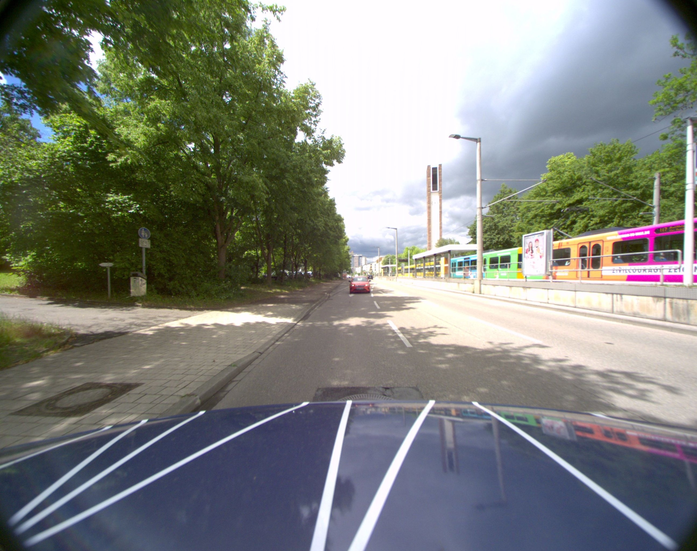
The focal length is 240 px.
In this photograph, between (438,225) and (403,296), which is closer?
(403,296)

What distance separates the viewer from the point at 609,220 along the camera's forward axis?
64.2ft

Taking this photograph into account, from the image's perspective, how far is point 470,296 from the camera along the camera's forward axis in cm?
1495

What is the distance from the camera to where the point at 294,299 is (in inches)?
609

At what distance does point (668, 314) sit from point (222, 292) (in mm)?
15555

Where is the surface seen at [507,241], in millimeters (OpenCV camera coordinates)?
(20803, -4872, 32236)

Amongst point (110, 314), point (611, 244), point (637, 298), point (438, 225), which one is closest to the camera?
point (637, 298)

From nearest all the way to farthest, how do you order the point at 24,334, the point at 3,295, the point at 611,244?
the point at 24,334
the point at 3,295
the point at 611,244

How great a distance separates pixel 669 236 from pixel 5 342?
2078cm

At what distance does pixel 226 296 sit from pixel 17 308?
6.15 m

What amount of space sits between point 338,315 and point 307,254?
1050 inches

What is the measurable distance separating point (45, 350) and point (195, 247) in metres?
8.09

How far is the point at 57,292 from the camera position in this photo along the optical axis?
34.9 feet

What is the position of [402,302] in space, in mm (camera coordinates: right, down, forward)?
(2946, 1335, 13717)

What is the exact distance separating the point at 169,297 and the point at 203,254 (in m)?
2.62

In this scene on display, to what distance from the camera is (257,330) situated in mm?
7413

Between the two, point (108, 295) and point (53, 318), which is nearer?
point (53, 318)

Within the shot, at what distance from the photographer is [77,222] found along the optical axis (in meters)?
9.17

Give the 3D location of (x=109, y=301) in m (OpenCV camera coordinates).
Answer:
(-8.90, 0.87, 9.06)

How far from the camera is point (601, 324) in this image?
7.02 m

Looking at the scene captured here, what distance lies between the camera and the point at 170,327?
6970 mm

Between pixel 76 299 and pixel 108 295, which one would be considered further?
pixel 108 295

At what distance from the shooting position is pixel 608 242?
12738 mm
